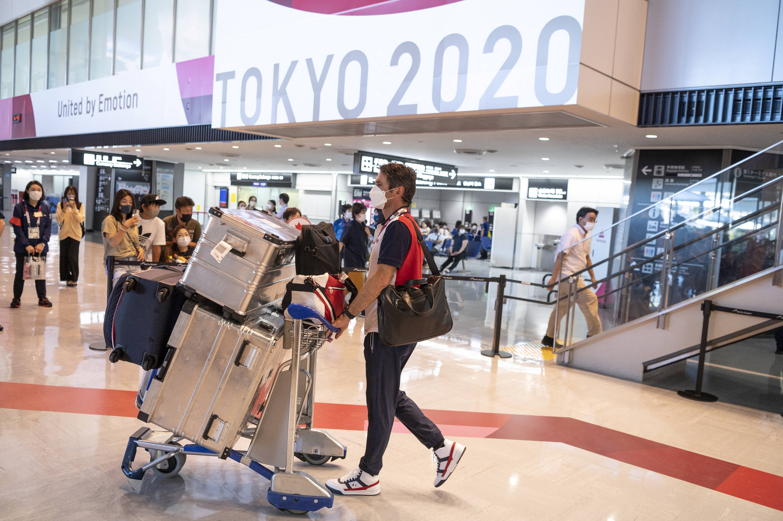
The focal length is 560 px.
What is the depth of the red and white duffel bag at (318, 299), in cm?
242.4
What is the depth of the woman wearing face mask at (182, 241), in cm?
541.0
